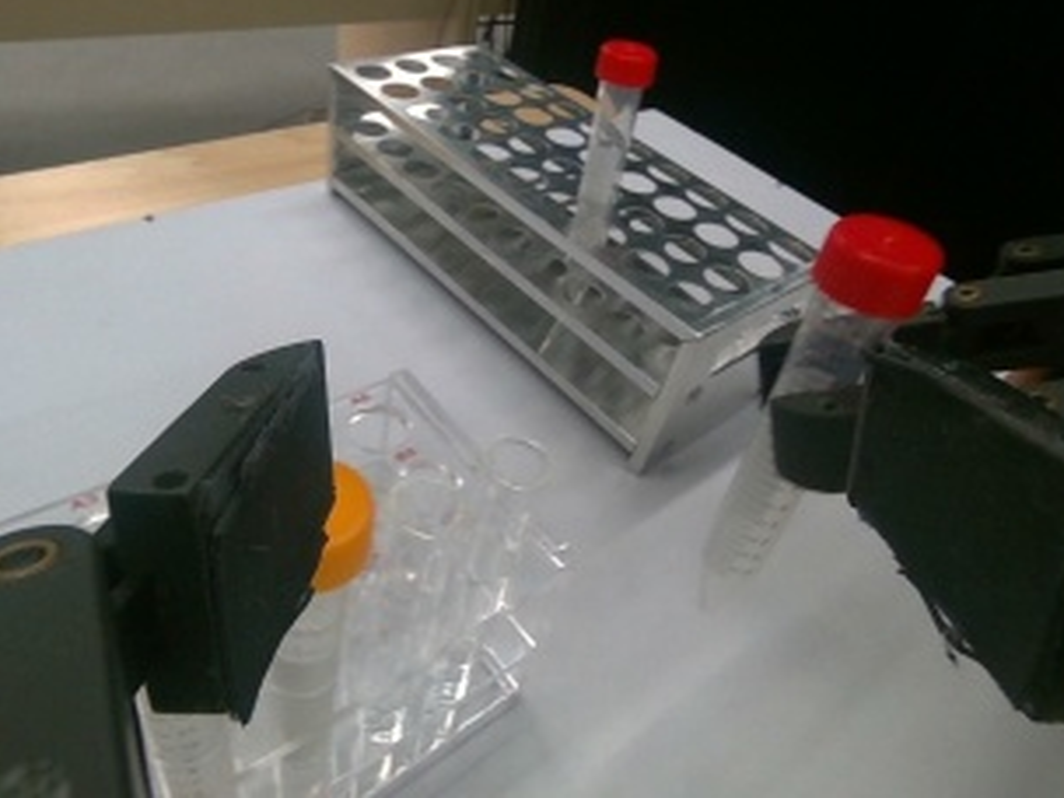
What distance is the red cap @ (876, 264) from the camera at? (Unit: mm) Depth: 137 mm.
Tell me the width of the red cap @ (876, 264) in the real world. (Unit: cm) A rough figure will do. 2 cm, roughly.
